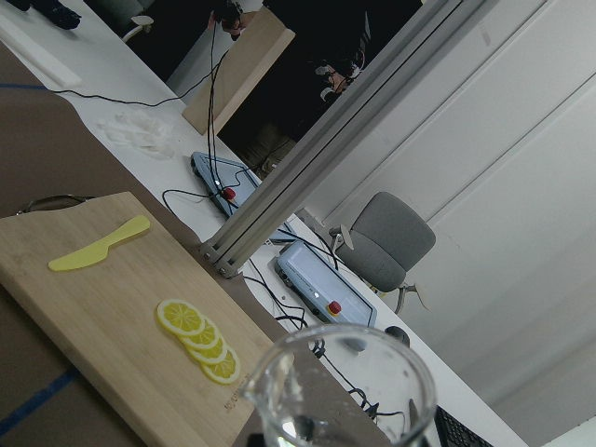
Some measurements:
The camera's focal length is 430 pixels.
In this photo, does pixel (249, 272) lie less than 60 centimetres from the point the shot was taken from?
no
camera to pixel (549, 301) distance pls
No need to be exact. Don't use digits.
two hundred forty-one centimetres
What's the distance to pixel (66, 230) from the camera position? No need to be exact. Don't use digits.
forty-nine centimetres
Report the depth value at pixel (97, 416). No need to be exact. Don't use digits.
thirty-eight centimetres
Say which is nearer to the lens: pixel (549, 334) or pixel (382, 100).
pixel (382, 100)
Estimate the distance that separates pixel (66, 230) and pixel (549, 334). No need to be exact. Don't use digits.
two hundred sixty-three centimetres
What distance is pixel (442, 216) from the camera at? No need to be exact. Don't use digits.
two hundred forty-four centimetres
What is the true 3D distance from pixel (442, 216) to pixel (382, 100)? No need to be exact. Don't use digits.
two hundred three centimetres
